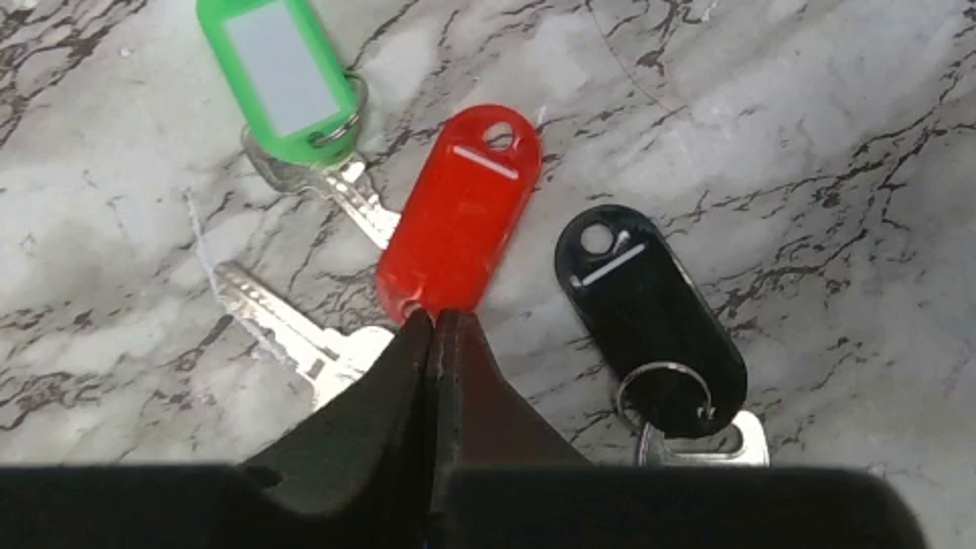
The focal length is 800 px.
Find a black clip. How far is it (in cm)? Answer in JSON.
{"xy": [675, 359], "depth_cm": 15.1}
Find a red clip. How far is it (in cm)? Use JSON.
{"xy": [472, 189], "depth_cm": 15.5}
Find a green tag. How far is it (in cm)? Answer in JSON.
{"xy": [296, 98], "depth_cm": 16.3}
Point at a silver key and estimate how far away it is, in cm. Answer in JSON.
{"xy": [333, 359], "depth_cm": 16.6}
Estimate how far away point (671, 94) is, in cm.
15.9
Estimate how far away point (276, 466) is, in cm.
7.6
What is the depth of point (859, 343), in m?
0.15
